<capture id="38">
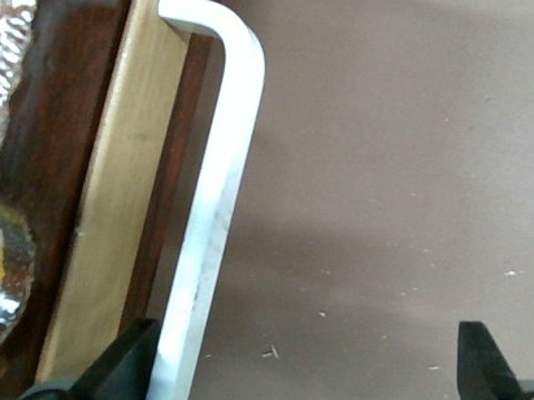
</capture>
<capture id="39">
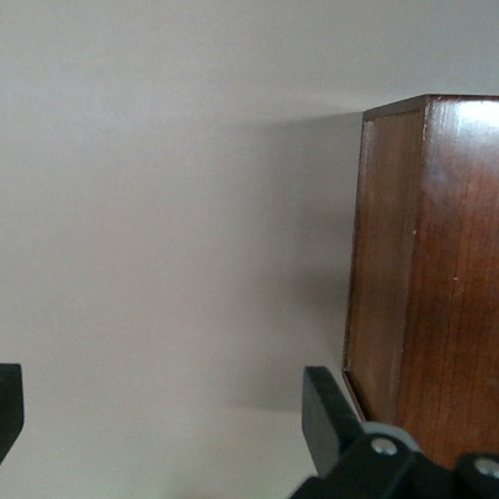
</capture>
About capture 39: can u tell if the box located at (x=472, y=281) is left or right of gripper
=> right
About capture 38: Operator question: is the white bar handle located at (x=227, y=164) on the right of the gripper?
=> nope
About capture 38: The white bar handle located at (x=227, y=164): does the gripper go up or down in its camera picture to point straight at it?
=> up
